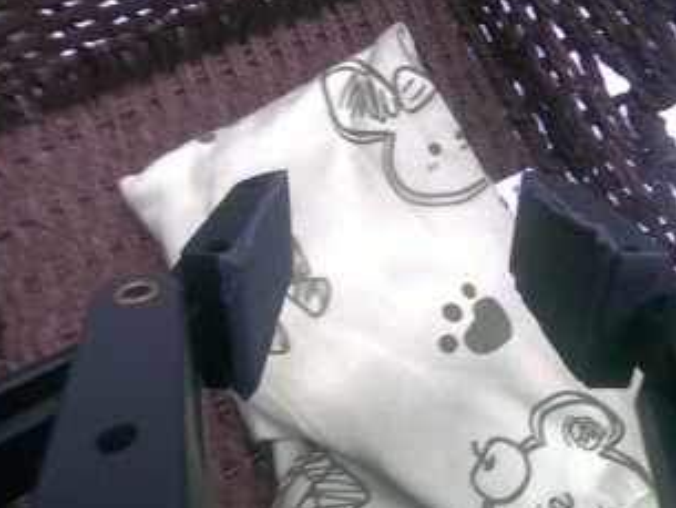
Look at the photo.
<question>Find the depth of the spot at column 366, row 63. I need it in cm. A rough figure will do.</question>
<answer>19</answer>
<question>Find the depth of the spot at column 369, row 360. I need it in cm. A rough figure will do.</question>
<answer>17</answer>
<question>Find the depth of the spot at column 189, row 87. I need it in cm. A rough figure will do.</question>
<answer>22</answer>
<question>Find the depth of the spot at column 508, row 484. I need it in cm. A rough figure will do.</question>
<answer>15</answer>
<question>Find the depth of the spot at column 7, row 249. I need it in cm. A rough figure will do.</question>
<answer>20</answer>
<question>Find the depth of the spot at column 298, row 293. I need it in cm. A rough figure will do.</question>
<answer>17</answer>
